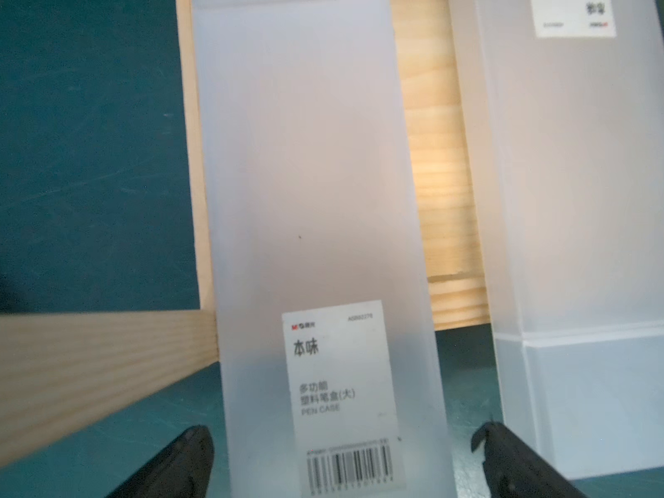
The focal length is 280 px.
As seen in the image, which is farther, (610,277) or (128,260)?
(128,260)

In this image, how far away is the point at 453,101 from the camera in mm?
135

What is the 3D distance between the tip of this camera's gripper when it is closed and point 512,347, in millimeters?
63

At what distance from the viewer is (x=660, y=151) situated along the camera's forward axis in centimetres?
10.6

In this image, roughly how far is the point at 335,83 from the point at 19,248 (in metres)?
0.165

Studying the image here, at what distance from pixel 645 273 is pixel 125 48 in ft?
0.831

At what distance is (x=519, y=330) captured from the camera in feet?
0.307

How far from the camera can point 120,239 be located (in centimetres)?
14.2

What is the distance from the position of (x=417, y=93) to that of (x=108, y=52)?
158 mm

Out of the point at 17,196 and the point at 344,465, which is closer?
the point at 344,465

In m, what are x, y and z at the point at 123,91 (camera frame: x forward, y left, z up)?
(0.152, 0.105, 0.075)

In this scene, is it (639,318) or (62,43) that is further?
(62,43)

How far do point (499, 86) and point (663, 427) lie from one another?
12.8 centimetres

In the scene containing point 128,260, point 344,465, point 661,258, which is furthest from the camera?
point 128,260

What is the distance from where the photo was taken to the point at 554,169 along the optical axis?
0.106m

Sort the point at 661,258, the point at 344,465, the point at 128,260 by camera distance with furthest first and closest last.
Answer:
the point at 128,260 → the point at 661,258 → the point at 344,465

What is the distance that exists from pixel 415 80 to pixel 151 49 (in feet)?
0.446

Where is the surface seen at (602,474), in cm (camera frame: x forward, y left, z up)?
(8.2, -8.8, -6.8)

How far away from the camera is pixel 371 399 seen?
82 mm

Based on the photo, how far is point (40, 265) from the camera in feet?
0.461

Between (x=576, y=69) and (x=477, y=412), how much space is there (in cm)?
14.4

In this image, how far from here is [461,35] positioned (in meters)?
0.124

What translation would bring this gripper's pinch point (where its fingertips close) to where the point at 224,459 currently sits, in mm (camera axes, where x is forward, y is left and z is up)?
(32, 54, -34)

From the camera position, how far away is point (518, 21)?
0.112 m

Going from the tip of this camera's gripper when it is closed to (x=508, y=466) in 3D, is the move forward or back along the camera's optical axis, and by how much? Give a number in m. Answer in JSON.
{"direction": "back", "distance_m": 0.021}

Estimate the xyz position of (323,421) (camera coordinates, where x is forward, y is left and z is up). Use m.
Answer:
(0.080, 0.002, -0.048)

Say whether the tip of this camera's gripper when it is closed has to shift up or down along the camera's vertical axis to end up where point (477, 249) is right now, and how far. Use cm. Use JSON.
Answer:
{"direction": "up", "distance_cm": 5.4}
